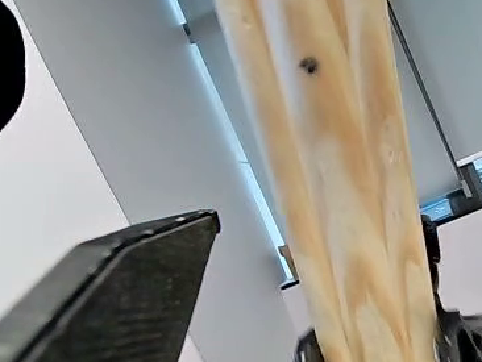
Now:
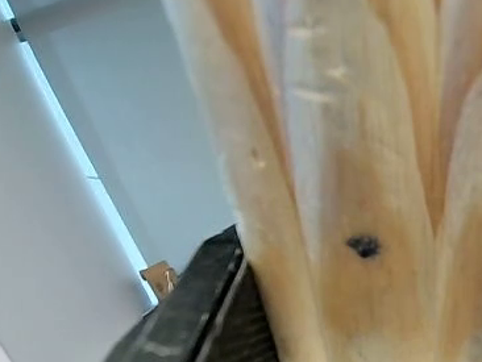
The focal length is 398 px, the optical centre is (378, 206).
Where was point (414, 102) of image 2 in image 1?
moved
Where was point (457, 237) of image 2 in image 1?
moved
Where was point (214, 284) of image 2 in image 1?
on the gripper
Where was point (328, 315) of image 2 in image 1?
moved
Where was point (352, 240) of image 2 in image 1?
moved
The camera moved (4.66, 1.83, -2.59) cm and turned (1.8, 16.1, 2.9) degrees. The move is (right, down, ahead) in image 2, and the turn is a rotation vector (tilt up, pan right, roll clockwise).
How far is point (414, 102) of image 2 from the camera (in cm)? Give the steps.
Match in image 1: it moved, so can't triangulate
Estimated depth: about 5.5 cm
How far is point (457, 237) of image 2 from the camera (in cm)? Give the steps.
Match in image 1: it moved, so can't triangulate
Estimated depth: about 6.1 cm
